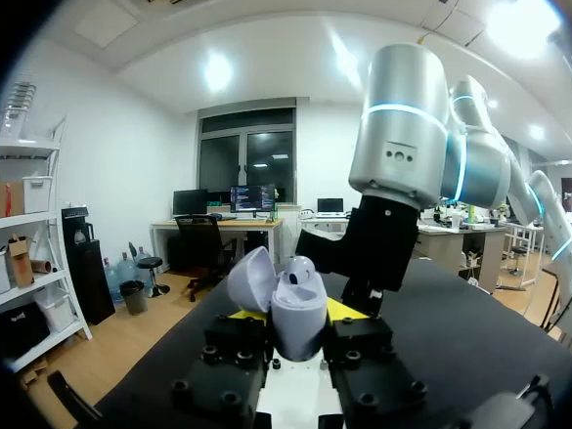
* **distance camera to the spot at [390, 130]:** 0.153 meters
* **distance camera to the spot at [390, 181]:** 0.152 meters
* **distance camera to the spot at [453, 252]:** 1.164 meters
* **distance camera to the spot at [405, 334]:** 0.246 meters
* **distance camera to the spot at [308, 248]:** 0.207 meters
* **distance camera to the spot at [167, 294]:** 1.864 meters
